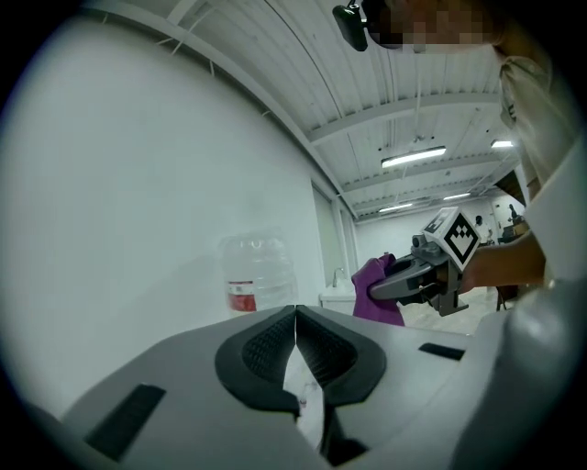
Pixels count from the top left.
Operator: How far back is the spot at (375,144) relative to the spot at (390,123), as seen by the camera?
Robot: 50 cm
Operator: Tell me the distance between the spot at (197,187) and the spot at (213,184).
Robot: 10 cm
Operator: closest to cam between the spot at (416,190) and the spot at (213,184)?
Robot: The spot at (213,184)
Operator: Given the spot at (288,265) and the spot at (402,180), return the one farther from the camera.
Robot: The spot at (402,180)
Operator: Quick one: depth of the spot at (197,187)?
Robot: 58 cm
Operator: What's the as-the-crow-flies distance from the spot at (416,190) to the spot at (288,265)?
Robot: 564 cm
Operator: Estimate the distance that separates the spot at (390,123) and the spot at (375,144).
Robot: 51 cm
